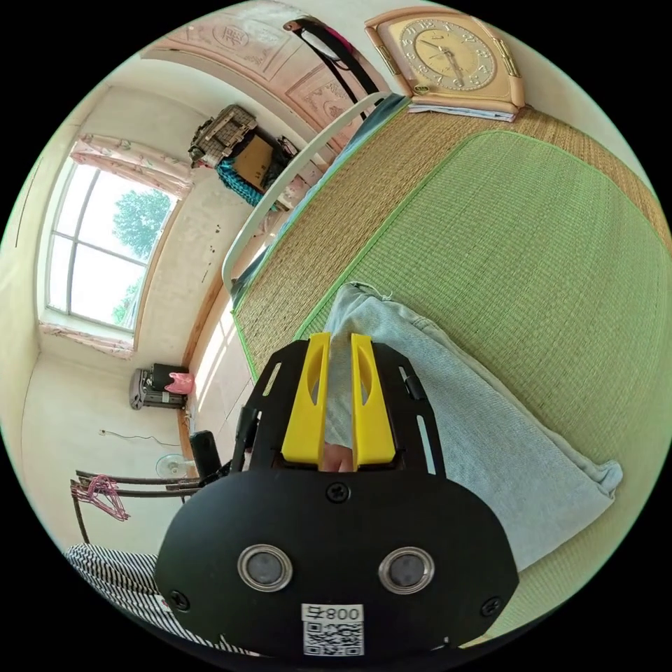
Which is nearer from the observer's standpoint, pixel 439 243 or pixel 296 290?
pixel 439 243

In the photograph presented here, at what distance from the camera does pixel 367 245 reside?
33.4 cm

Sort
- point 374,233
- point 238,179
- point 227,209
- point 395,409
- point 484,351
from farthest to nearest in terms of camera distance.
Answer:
point 227,209 > point 238,179 > point 374,233 > point 484,351 > point 395,409

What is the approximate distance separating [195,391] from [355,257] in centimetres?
298.9

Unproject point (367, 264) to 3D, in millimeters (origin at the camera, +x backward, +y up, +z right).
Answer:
(-327, 135, 52)

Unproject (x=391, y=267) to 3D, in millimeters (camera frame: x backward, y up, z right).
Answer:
(-300, 121, 87)

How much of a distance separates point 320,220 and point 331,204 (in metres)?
0.050

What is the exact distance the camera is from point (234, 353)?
5.612 ft

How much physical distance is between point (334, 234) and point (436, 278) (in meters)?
0.251

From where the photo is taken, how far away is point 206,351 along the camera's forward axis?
7.301 feet

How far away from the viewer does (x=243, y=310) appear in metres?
0.567

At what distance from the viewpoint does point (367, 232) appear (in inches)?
13.42

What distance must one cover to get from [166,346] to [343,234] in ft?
10.548

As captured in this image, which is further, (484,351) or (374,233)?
(374,233)

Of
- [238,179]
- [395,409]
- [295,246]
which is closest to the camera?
[395,409]

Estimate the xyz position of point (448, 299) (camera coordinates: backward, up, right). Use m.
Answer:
(-0.240, 0.059, 0.150)

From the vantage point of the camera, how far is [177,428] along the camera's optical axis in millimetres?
2413

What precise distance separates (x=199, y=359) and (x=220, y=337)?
2.621 ft

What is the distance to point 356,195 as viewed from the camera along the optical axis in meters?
0.377

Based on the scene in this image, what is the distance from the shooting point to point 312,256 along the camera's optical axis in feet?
1.379

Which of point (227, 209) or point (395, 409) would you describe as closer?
point (395, 409)

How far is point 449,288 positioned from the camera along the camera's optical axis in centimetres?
24.0

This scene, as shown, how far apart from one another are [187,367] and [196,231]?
2.082 meters
